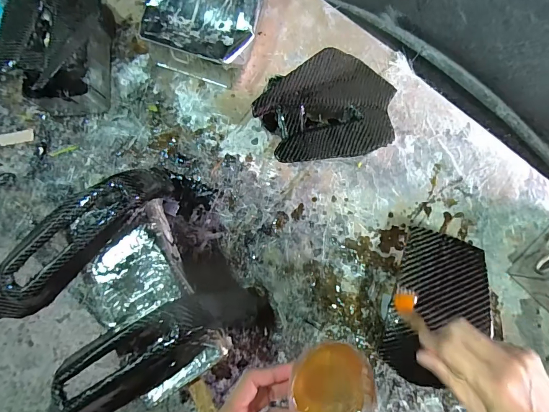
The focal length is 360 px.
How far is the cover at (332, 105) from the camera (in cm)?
48.9
